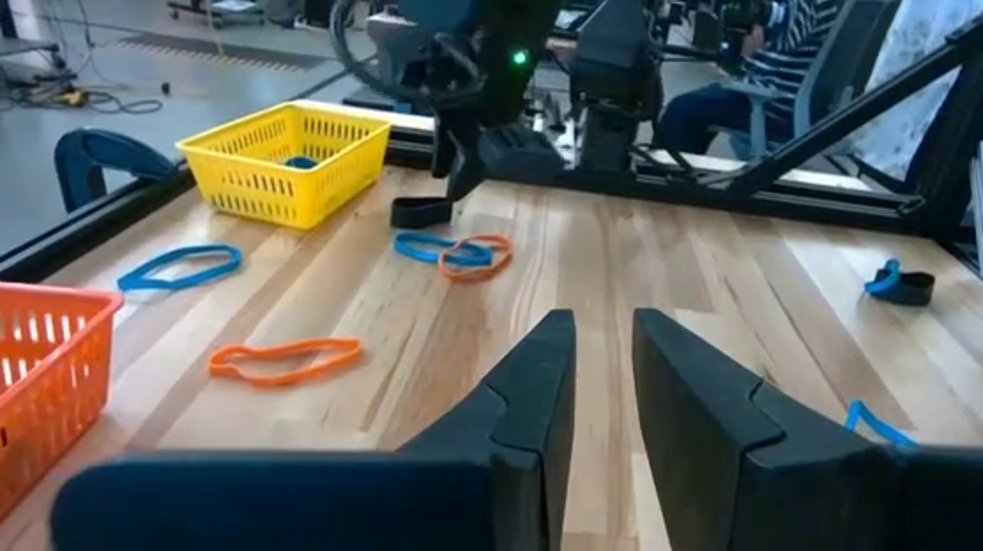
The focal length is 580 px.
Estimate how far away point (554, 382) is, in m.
0.074
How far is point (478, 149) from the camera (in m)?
0.392
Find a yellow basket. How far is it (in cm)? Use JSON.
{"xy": [335, 135], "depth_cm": 55.6}
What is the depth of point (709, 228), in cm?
56.1
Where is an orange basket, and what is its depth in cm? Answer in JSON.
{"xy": [48, 322], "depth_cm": 25.9}
